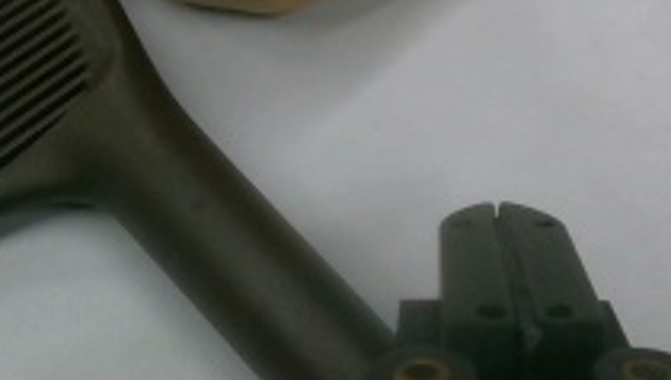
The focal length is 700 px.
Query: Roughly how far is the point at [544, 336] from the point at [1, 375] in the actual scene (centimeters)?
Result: 8.2 cm.
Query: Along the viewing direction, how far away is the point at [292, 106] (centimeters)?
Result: 13.2 cm.
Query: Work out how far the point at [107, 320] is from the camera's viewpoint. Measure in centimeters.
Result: 11.3 cm.
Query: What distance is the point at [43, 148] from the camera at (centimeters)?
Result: 11.2 cm.
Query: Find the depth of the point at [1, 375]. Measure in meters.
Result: 0.109 m.
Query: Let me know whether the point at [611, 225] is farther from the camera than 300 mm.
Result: No.
